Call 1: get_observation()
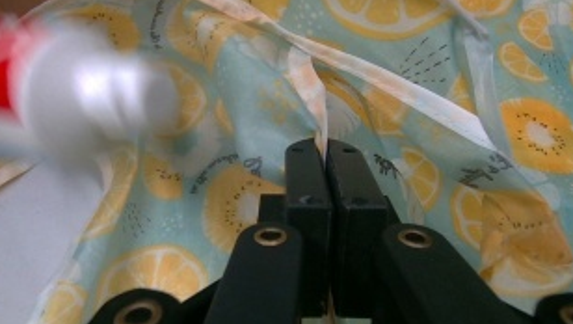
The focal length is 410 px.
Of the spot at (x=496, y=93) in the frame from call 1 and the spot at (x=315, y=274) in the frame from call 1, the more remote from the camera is the spot at (x=496, y=93) in the frame from call 1.
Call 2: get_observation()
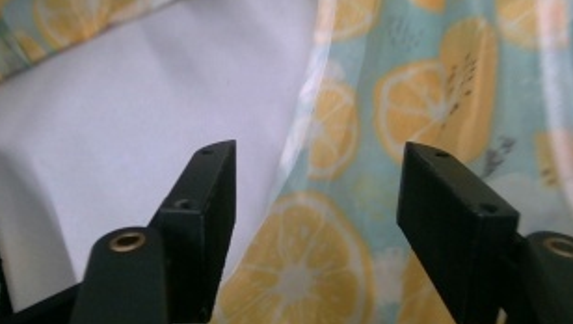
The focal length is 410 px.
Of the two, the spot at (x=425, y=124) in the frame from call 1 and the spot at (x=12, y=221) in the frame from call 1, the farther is the spot at (x=12, y=221) in the frame from call 1.
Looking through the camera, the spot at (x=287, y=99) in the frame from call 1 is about 14.8 centimetres away.
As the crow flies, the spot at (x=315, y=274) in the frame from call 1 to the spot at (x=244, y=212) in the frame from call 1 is 11.4 centimetres.
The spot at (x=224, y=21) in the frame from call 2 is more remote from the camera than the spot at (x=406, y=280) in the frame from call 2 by 5.0 centimetres.
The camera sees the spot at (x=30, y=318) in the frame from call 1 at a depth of 17.3 centimetres.
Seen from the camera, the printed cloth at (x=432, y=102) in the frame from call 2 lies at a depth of 14.2 centimetres.
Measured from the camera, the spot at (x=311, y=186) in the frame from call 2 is 13.2 centimetres away.
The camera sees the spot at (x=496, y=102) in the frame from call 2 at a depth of 14.0 centimetres.
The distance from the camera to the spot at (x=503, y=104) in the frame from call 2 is 14.0 centimetres.
